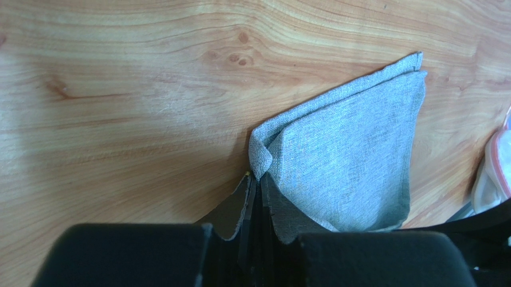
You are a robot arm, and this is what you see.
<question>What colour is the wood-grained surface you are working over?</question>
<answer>The surface is light brown.</answer>
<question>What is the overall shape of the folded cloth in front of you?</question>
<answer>It is roughly rectangular.</answer>
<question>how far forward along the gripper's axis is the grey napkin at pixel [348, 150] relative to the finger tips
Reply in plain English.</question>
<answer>Roughly 0.047 m.</answer>
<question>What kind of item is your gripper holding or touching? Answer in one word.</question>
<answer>Cloth</answer>
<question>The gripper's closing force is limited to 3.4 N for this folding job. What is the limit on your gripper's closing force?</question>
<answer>3.4 N</answer>
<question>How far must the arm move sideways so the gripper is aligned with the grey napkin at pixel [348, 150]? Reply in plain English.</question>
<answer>From here, 0.070 m right.</answer>
